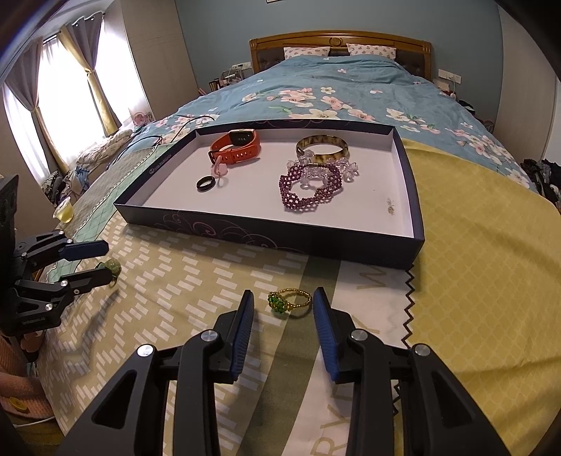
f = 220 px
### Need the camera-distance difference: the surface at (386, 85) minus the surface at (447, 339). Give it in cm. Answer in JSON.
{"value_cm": 79.0}

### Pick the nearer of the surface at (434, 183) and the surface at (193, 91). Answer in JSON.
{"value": "surface at (434, 183)"}

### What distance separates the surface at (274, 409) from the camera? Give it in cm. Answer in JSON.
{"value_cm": 8.9}

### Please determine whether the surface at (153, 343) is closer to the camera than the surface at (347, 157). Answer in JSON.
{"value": true}

